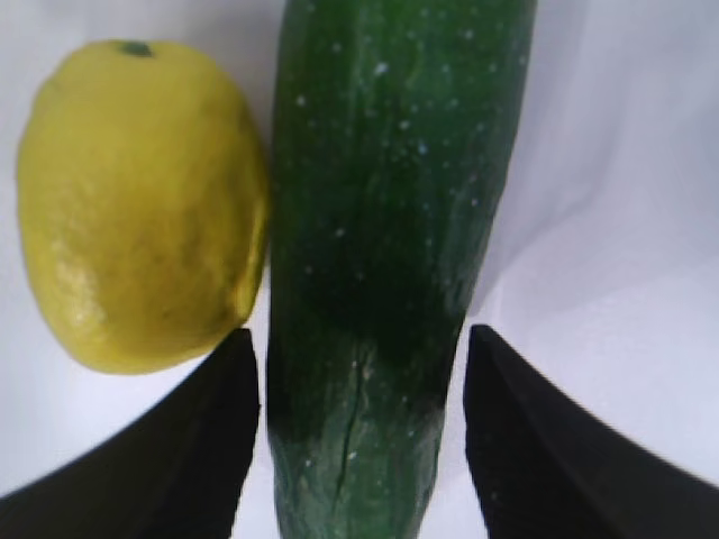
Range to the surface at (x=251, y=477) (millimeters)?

Maybe 178 millimetres.

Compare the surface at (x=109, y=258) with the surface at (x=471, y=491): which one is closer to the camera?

Looks like the surface at (x=109, y=258).

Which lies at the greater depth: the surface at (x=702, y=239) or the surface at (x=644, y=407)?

The surface at (x=644, y=407) is deeper.

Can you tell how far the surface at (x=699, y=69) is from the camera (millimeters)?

Roughly 113 millimetres from the viewpoint.

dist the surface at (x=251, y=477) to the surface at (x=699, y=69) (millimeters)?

I get 165 millimetres.

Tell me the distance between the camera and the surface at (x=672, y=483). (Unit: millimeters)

I'd say 66 millimetres.

